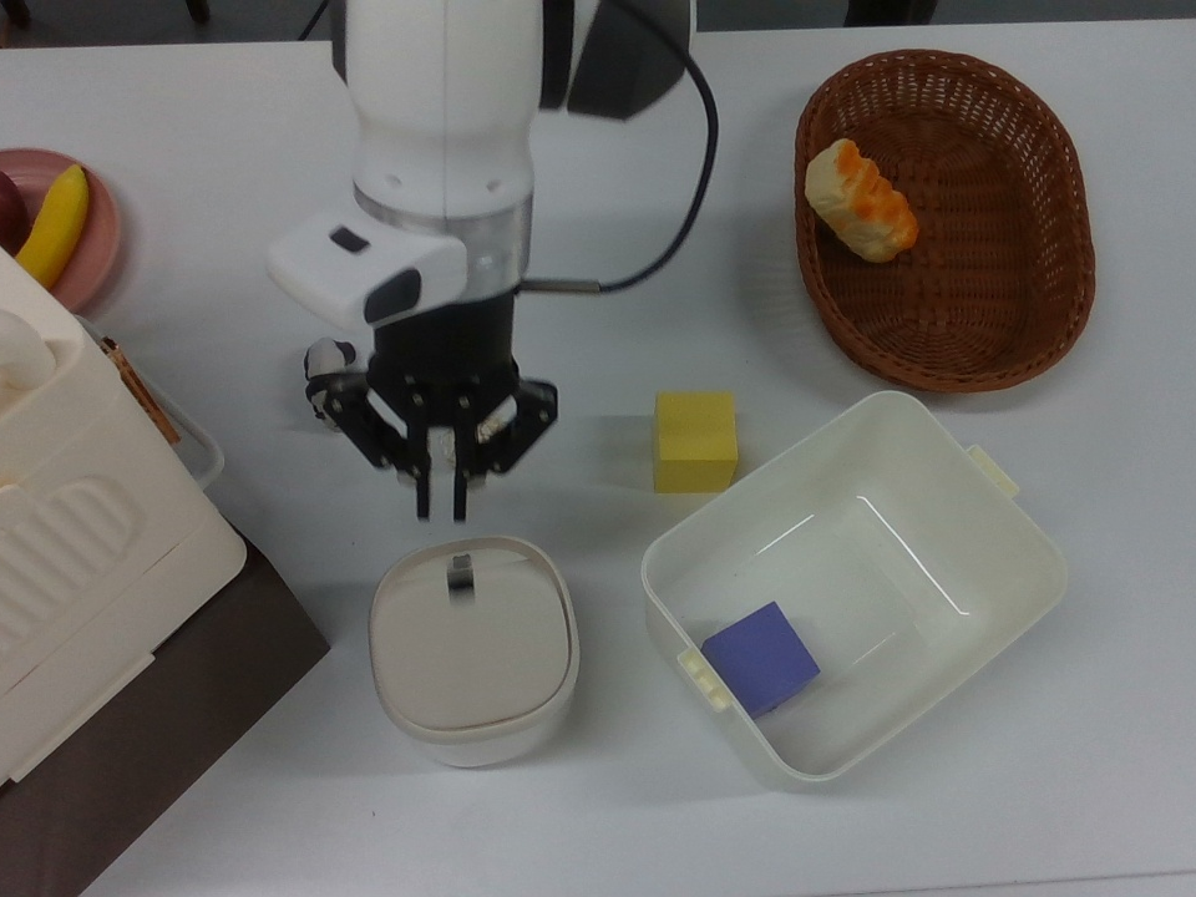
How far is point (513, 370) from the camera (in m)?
0.63
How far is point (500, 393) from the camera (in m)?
0.62
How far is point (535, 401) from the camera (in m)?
0.63
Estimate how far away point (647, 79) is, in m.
0.56
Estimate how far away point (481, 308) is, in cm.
56.2
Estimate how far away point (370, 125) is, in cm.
49.6
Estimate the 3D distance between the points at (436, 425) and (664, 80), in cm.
22.5
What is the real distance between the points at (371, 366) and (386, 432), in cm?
6.2
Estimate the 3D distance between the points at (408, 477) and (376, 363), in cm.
8.7
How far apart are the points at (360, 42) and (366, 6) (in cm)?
1.7
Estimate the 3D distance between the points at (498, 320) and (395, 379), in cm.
7.6
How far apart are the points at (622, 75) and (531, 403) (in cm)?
18.5
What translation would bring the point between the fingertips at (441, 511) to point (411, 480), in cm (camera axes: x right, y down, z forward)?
-1.4, -2.0, -2.8
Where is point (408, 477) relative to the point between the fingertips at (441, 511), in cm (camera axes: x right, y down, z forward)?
-1.6, -2.2, -2.9
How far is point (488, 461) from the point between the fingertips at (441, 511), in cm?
5.8
